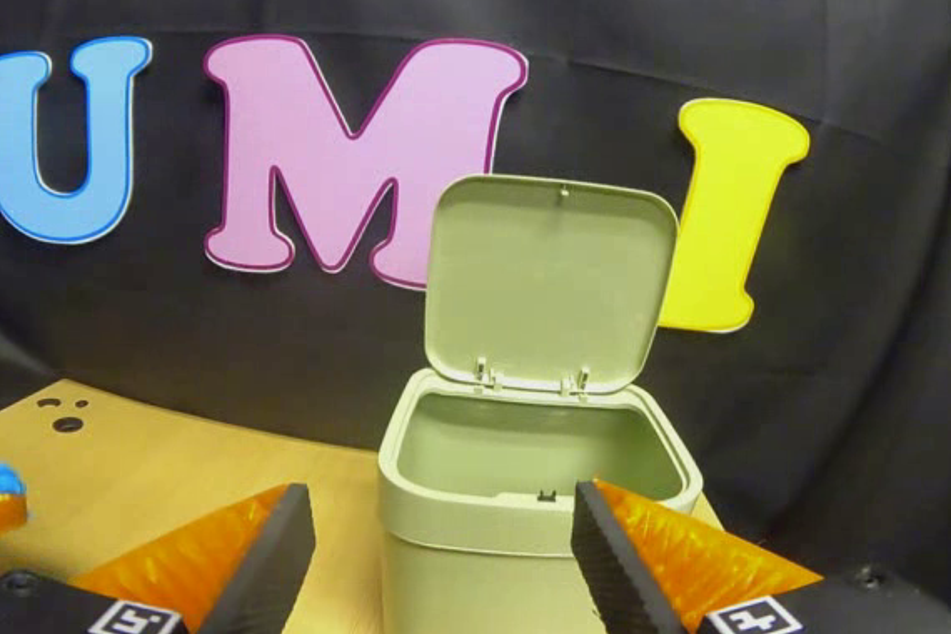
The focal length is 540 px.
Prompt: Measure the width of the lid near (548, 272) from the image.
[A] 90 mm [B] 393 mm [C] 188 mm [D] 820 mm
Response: [C] 188 mm

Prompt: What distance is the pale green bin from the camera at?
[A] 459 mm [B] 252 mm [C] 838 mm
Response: [A] 459 mm

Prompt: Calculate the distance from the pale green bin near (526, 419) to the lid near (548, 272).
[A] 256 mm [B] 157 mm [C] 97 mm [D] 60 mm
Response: [B] 157 mm

